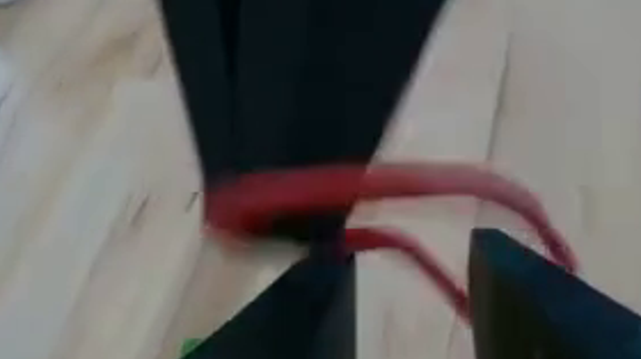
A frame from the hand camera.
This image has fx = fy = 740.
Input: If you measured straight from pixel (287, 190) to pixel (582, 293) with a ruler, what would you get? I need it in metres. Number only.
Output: 0.035
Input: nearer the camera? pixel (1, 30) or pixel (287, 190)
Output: pixel (287, 190)
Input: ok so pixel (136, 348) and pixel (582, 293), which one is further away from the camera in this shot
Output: pixel (136, 348)
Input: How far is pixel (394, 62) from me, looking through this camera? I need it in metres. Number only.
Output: 0.092
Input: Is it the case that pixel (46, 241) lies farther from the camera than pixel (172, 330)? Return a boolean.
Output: true
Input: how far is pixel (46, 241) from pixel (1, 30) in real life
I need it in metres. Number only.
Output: 0.197
